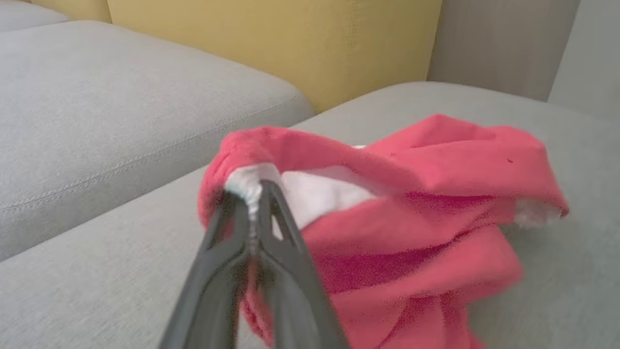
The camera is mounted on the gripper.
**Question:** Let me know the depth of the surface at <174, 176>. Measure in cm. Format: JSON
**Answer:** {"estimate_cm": 49.0}

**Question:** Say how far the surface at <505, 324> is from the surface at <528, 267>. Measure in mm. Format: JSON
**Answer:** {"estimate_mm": 57}

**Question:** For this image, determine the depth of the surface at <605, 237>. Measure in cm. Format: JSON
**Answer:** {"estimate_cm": 30.9}

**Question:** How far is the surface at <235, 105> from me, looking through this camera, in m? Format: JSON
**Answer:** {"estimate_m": 0.584}

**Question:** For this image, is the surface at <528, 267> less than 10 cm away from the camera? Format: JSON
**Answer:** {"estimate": false}

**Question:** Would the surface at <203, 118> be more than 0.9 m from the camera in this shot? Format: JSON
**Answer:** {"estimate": false}

